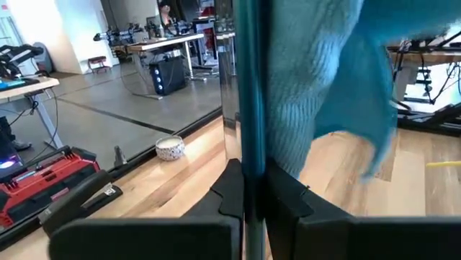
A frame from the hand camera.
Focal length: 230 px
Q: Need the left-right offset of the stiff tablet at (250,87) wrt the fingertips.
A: left: 0.4 cm
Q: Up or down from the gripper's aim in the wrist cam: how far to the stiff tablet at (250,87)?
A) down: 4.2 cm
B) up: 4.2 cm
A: B) up: 4.2 cm
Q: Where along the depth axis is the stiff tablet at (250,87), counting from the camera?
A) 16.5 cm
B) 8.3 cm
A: B) 8.3 cm
